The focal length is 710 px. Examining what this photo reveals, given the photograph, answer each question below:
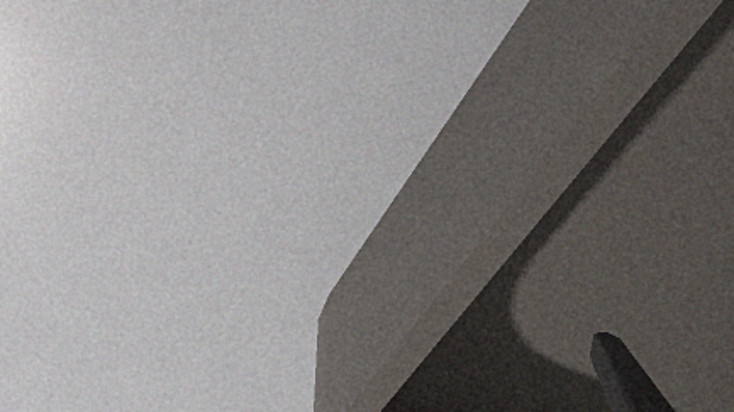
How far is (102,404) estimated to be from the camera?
0.824 ft

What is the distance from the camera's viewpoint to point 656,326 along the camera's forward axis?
0.754 feet

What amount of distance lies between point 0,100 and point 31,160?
0.019m

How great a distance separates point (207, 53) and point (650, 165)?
0.399ft

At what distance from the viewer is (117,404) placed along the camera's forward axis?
9.90 inches

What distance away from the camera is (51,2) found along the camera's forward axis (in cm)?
16.7

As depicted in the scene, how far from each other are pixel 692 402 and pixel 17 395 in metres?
0.234

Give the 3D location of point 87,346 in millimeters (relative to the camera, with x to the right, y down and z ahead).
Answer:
(-93, 46, 235)

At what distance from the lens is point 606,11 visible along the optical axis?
0.135 metres

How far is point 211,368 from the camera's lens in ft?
0.793

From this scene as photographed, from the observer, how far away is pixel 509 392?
247 mm

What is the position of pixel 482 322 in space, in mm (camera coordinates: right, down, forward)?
(36, 37, 227)

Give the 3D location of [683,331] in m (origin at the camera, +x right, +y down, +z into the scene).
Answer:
(0.101, 0.040, 0.231)

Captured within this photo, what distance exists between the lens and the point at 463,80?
0.596 feet

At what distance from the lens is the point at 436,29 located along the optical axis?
17.4 centimetres
